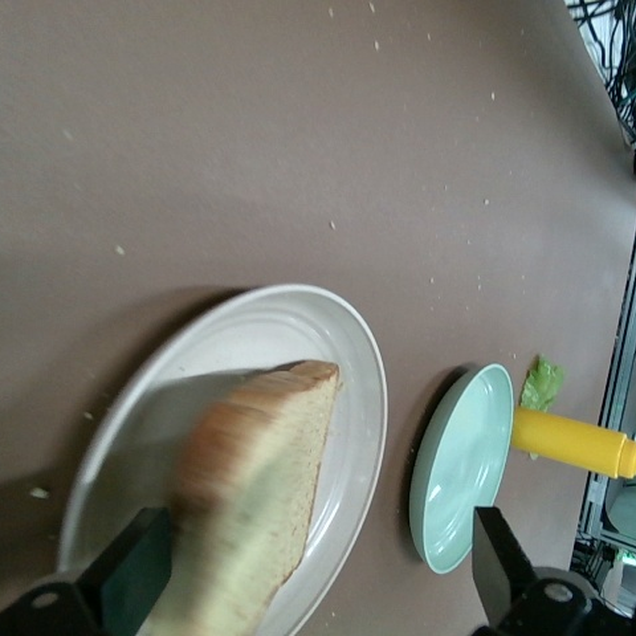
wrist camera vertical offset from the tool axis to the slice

up: 0.7 cm

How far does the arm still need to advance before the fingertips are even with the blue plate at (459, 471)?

34.4 cm

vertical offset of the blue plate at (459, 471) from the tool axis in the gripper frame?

down: 11.7 cm

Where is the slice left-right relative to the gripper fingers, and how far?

left: 2.8 cm

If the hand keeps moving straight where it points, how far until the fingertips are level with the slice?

1.6 cm

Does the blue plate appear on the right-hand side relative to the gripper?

yep

